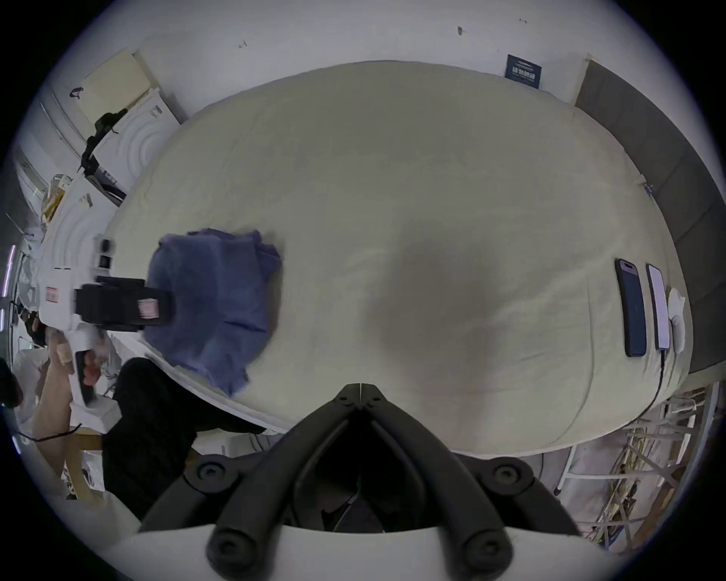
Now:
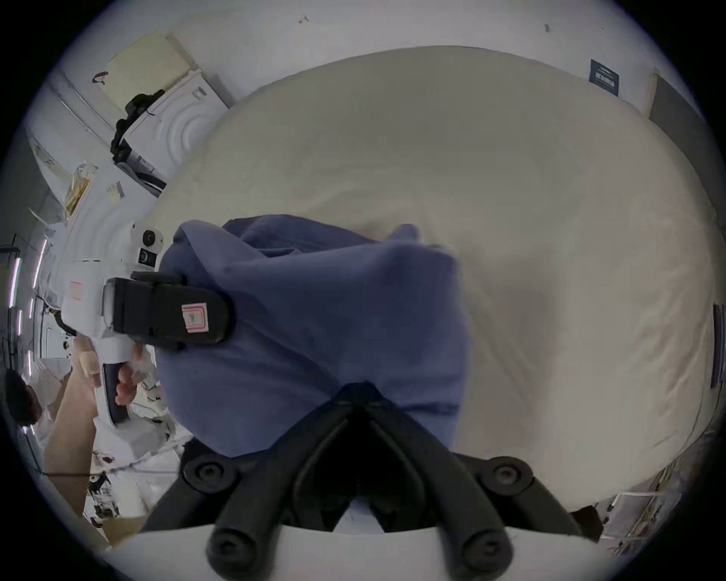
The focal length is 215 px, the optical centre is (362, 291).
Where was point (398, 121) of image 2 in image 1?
[244, 158]
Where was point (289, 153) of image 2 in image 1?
[191, 185]
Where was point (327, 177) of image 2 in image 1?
[201, 201]
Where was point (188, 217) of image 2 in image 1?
[139, 226]
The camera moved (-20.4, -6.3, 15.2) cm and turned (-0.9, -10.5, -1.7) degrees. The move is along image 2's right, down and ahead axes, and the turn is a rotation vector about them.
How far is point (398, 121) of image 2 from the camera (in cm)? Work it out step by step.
Match in image 1: (244, 158)
Lens distortion: too large to triangulate
Depth ≈ 20.9 cm
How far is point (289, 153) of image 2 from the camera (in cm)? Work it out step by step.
Match in image 1: (191, 185)
Lens distortion: too large to triangulate
Depth ≈ 24.2 cm
